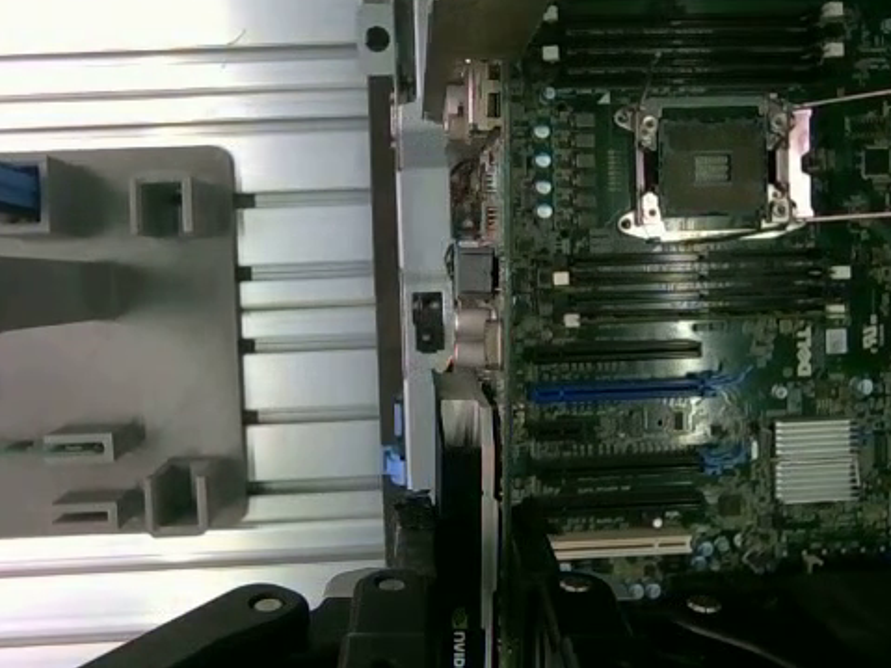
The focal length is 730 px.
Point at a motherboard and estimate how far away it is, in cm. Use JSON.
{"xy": [730, 179], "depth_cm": 39.0}
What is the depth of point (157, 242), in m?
0.399
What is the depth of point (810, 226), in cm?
39.4
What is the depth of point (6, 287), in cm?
27.6
